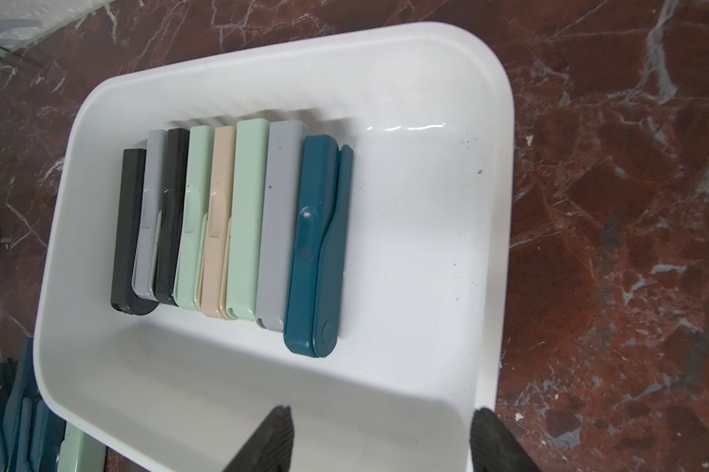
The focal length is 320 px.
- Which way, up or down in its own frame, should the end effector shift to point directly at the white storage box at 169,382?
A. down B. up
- A. down
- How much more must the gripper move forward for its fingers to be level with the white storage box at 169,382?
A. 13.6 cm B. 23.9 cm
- A. 13.6 cm
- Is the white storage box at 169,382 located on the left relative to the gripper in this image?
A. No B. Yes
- B. Yes
